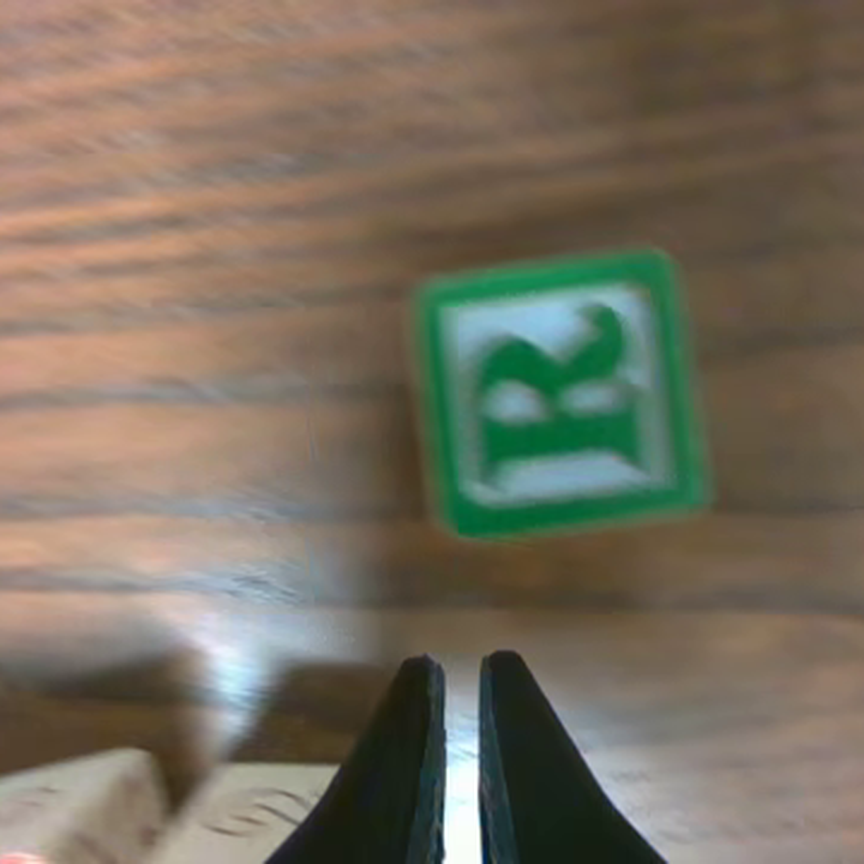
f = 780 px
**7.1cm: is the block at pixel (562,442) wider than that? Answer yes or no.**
no

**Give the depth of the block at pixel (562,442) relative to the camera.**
Close to 89mm.

